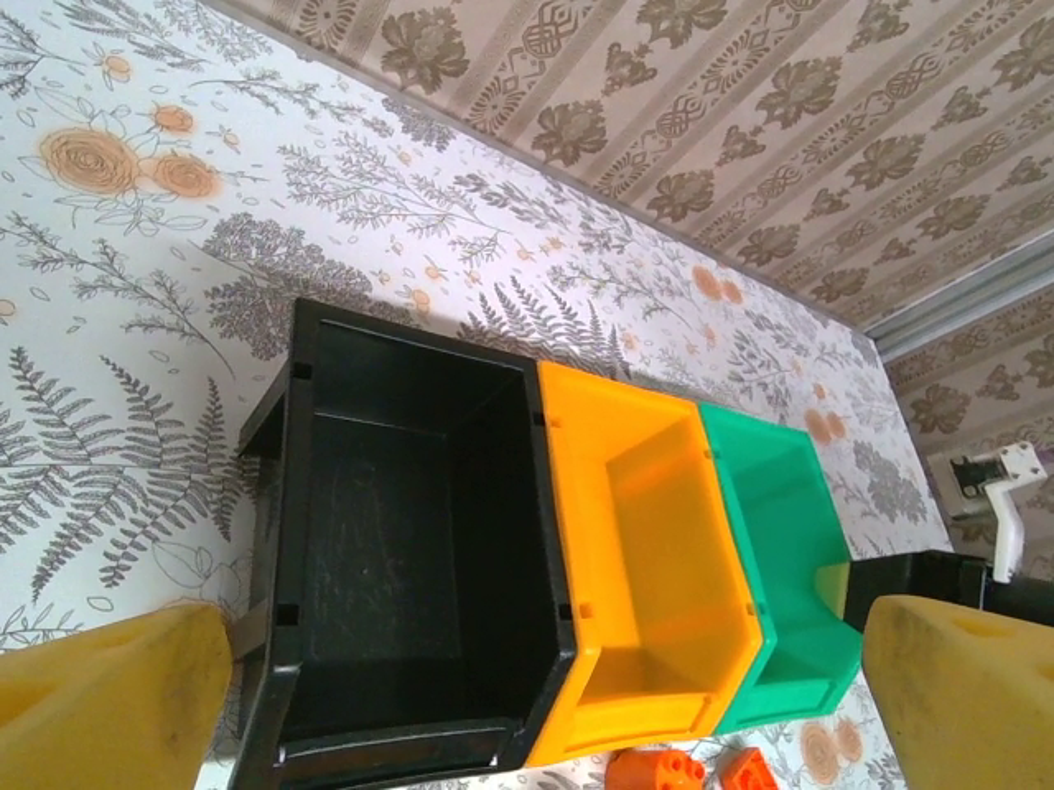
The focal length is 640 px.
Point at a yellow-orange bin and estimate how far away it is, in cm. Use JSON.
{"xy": [667, 632], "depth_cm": 36.4}
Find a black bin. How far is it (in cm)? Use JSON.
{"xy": [412, 657], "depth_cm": 29.7}
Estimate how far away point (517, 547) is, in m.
0.29
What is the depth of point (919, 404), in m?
0.83
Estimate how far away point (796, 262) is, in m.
0.74
